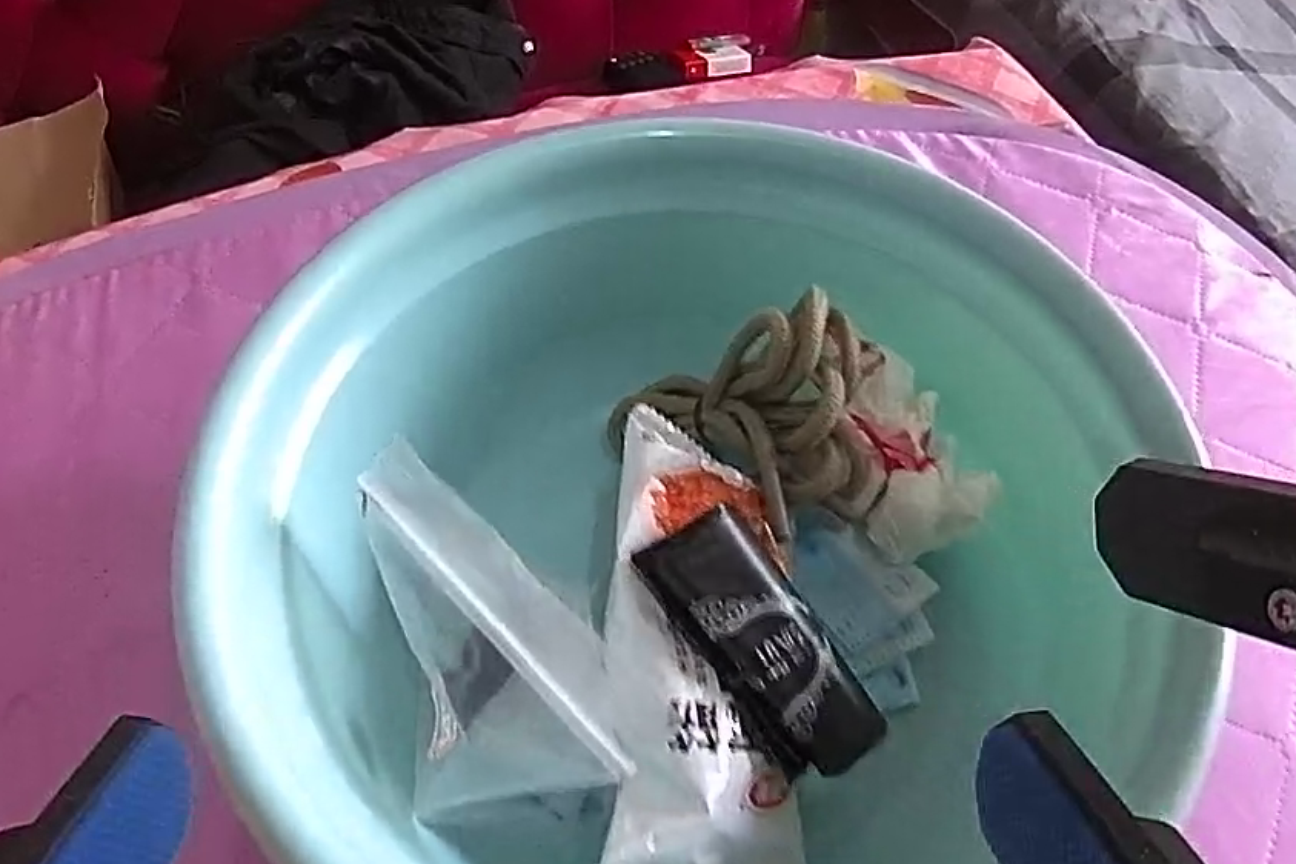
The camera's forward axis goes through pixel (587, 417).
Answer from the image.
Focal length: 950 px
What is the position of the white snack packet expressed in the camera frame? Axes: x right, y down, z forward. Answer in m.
[0.031, 0.079, 0.222]

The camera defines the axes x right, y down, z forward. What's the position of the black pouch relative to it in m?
[0.045, 0.046, 0.232]

